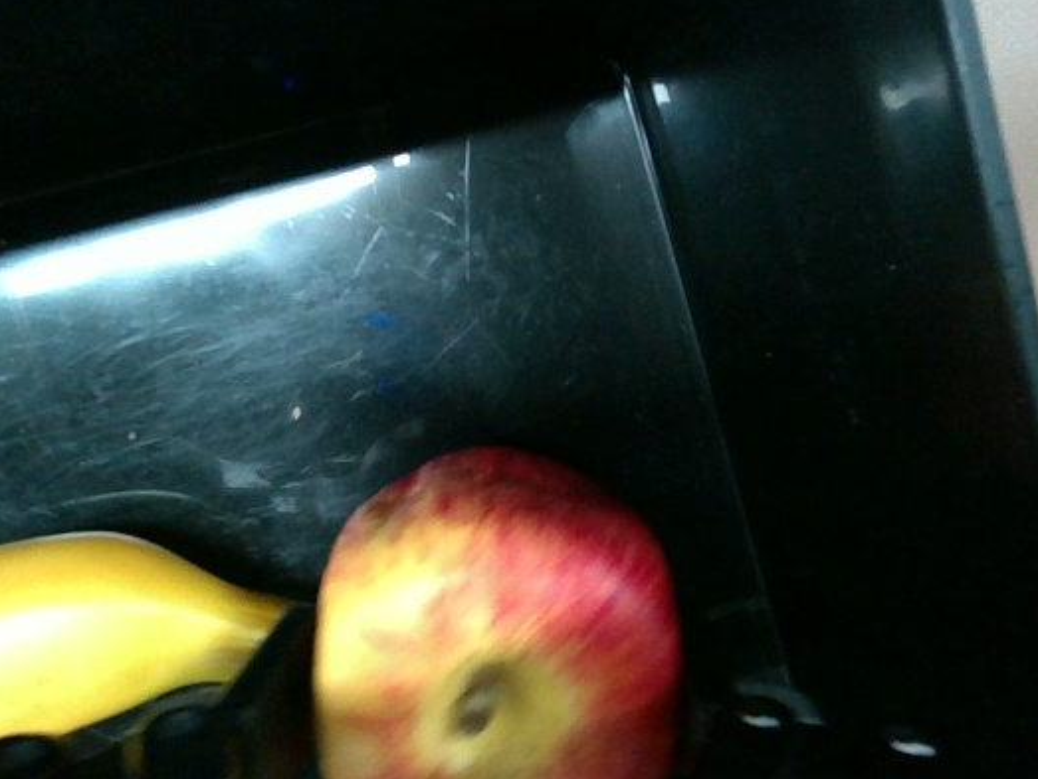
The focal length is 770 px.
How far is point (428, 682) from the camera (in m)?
0.116
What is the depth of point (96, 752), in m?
0.112
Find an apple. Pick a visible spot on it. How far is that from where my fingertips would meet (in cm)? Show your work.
Where the fingertips would meet: pixel (494, 636), depth ≈ 16.4 cm
Apple: pixel (496, 635), depth ≈ 11.7 cm
Ahead = object depth - fingertip depth = 11.7 - 16.4 = -4.7 cm
Right of the fingertips ≈ 0.3 cm
Down from the fingertips ≈ -1.8 cm
Straight-line distance = sqrt(ahead^2 + right^2 + down^2) = sqrt((-4.7)^2 + 0.3^2 + (-1.8)^2) = 5.0 cm
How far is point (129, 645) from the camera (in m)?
0.145
